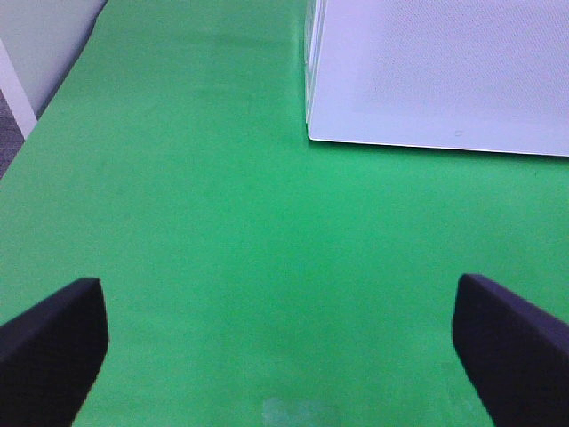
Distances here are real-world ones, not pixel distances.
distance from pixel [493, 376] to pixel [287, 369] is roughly 28.4 cm
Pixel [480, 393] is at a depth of 10.8 cm.
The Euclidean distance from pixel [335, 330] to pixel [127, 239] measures 22.3 cm.
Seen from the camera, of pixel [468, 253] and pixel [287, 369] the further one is pixel [468, 253].
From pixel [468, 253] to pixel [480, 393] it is 36.8 cm.
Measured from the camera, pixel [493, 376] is 10.3 cm away.
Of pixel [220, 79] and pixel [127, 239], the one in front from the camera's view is pixel [127, 239].
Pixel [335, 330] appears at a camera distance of 38.9 cm.
